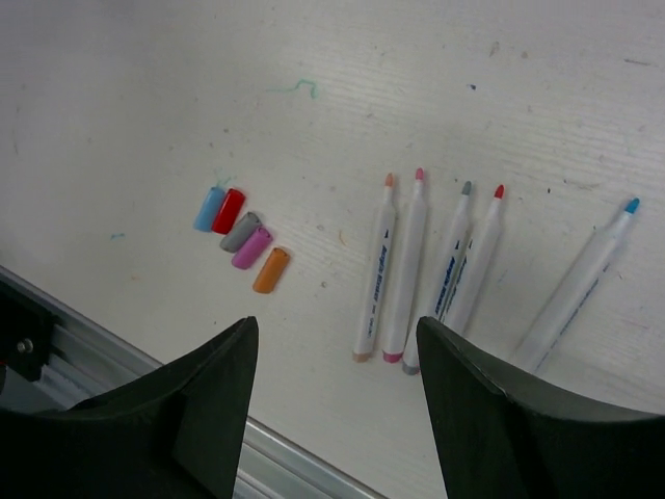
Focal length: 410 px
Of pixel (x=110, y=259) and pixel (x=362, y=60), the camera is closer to pixel (x=362, y=60).
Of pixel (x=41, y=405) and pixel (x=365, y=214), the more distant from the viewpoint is pixel (x=41, y=405).
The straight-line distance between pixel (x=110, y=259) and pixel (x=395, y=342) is 24.4 centimetres.
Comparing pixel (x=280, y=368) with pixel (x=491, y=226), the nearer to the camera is pixel (x=491, y=226).
